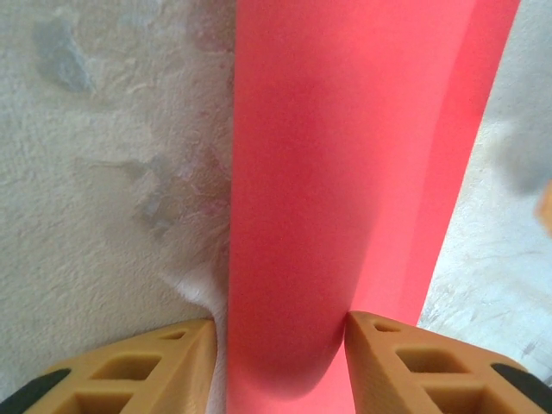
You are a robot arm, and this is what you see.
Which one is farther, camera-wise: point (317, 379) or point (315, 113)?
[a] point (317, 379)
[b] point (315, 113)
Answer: [a]
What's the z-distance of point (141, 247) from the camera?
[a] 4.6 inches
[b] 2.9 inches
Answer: [b]
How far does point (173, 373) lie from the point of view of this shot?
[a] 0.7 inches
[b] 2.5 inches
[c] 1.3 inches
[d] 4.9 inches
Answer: [b]
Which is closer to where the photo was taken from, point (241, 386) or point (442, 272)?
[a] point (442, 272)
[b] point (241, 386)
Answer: [b]
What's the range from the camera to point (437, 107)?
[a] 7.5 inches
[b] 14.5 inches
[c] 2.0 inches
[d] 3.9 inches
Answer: [d]
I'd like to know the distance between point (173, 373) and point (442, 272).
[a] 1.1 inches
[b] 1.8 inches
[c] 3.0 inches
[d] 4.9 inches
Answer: [d]
